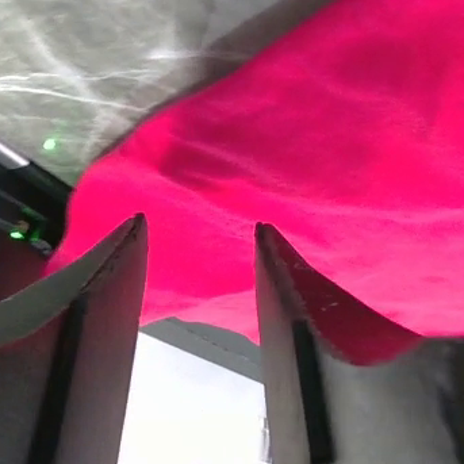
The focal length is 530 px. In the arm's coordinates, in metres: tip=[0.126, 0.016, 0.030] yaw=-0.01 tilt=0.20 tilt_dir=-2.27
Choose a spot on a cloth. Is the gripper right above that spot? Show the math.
Cloth: at (444, 138)
Going straight down, the gripper lands at: (210, 172)
Offset right in the image ≈ 0.060 m
Offset up in the image ≈ 0.028 m
Image right, in the arm's axes = (cos(yaw), sin(yaw)) = (cos(-0.01), sin(-0.01)) = (1.000, -0.010)
Image up, in the arm's axes = (-sin(yaw), cos(yaw)) = (0.010, 1.000)
Move = offset right × image right + offset up × image up = 0.060 × (1.000, -0.010) + 0.028 × (0.010, 1.000) = (0.060, 0.027) m
New position = tip + move = (0.126, 0.016) + (0.060, 0.027) = (0.186, 0.043) m
Length of the move = √(0.060² + 0.027²) = 0.066 m
Lined up (within 0.02 m)? 0.066 ≥ 0.02, so no
